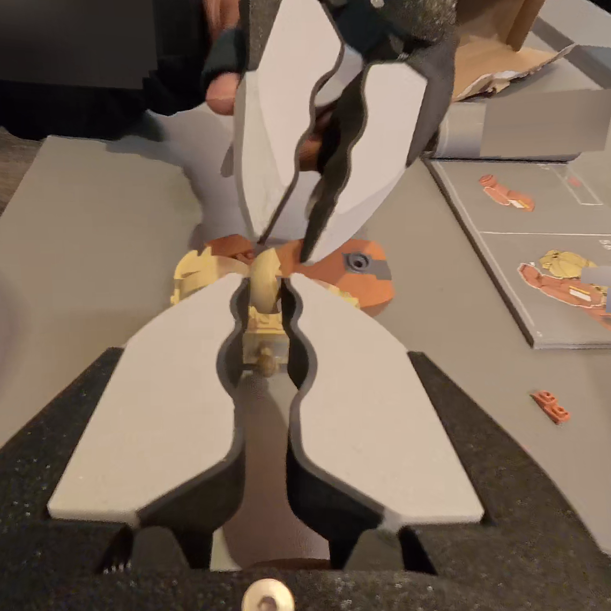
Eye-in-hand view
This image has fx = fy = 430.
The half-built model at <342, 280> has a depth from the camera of 21 cm.
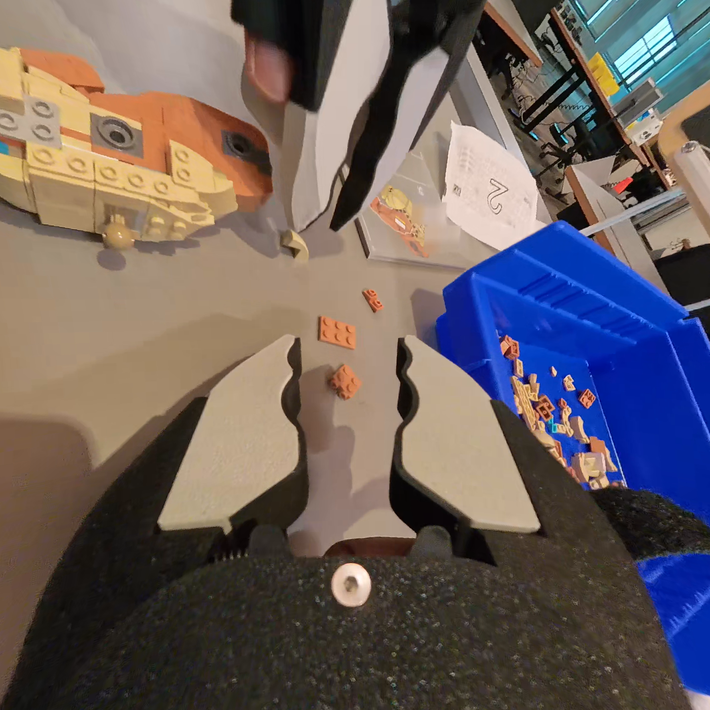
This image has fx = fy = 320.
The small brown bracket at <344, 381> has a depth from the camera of 18 cm.
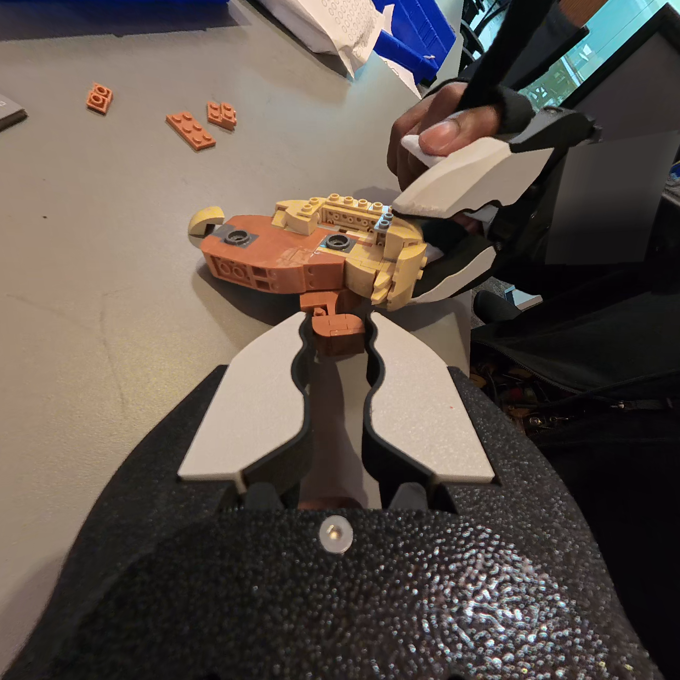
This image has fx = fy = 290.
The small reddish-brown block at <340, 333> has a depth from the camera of 13 cm.
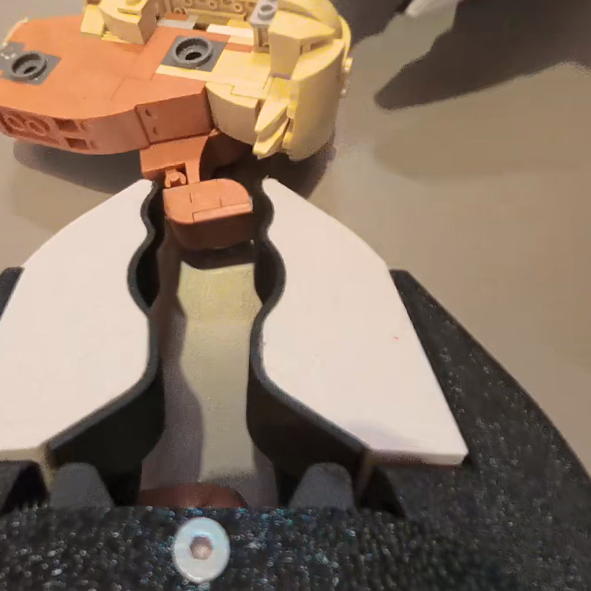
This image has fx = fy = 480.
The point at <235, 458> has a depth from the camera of 15 cm.
